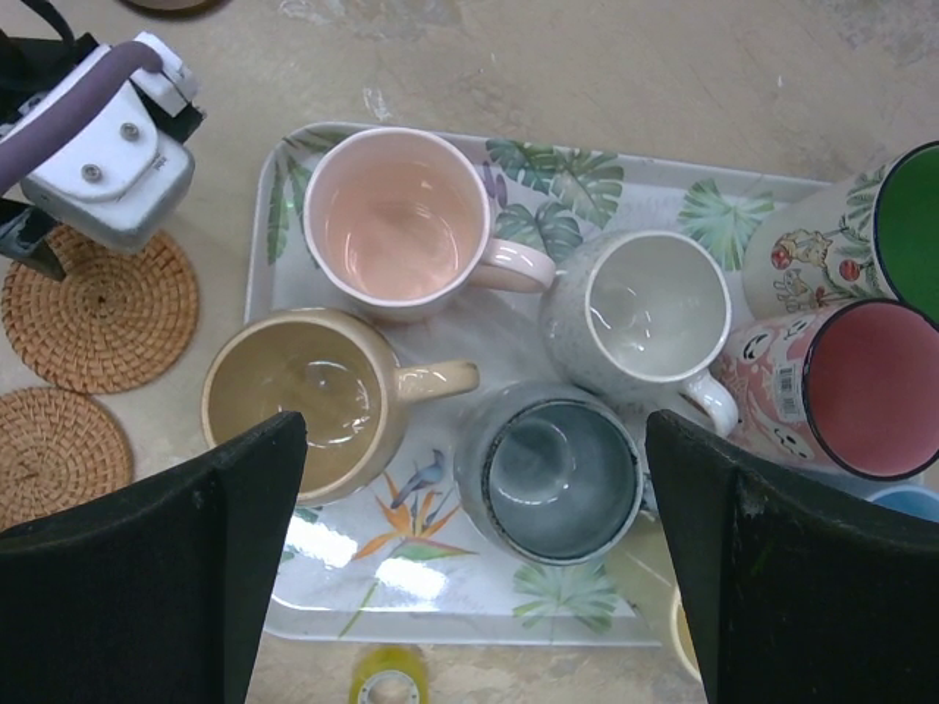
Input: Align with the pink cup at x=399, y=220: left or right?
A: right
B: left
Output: B
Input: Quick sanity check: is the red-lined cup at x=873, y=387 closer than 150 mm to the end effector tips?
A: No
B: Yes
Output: A
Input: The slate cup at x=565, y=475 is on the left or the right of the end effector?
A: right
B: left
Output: A
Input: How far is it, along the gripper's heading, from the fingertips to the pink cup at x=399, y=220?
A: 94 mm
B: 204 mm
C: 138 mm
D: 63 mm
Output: B
